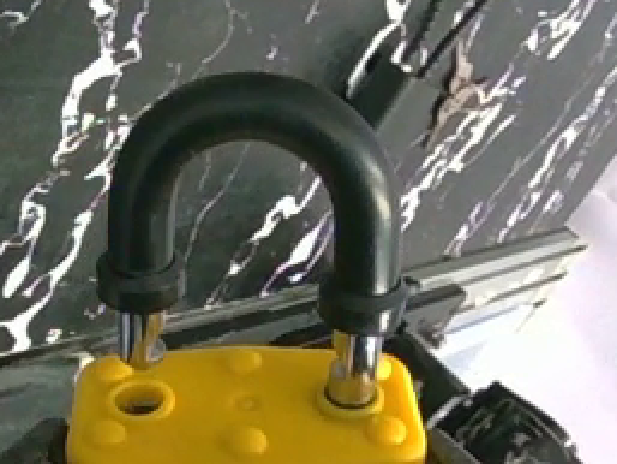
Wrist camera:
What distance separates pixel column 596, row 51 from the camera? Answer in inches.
The estimated depth of pixel column 596, row 51 from the camera is 22.2in.
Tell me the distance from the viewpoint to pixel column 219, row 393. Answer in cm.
Pixel column 219, row 393 sits 12.7cm from the camera.
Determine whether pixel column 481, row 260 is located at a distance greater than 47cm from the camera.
yes
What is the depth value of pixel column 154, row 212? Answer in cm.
The z-distance from the camera to pixel column 154, row 212 is 11.6cm.
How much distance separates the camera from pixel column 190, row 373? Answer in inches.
The z-distance from the camera to pixel column 190, row 373 is 5.1in.
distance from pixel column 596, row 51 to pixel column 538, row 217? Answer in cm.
Pixel column 596, row 51 and pixel column 538, row 217 are 15.8cm apart.
